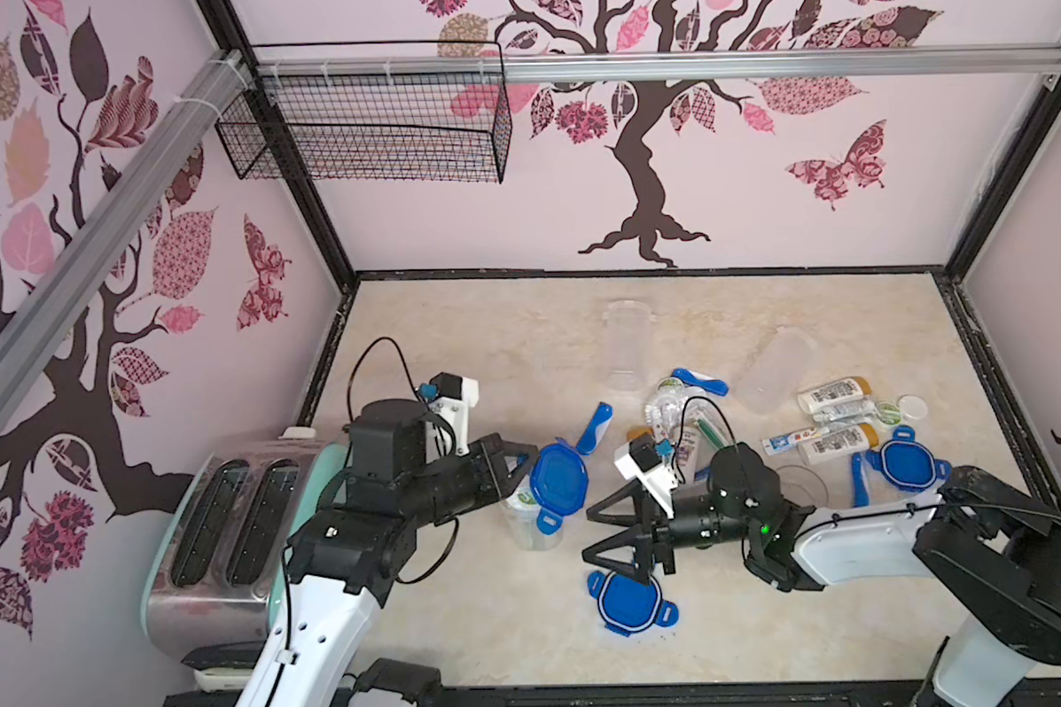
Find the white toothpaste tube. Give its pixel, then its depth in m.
(771, 445), 0.996 m
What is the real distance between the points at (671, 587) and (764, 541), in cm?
21.3
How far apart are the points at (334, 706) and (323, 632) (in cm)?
6.1
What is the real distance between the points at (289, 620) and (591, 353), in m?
0.701
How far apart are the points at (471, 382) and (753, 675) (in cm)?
50.1
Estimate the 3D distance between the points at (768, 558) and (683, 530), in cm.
9.6
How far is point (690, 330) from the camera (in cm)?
115.3
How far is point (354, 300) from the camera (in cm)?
121.0
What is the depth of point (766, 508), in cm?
66.6
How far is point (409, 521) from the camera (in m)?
0.556
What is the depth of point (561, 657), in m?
0.812
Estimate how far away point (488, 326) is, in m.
1.160
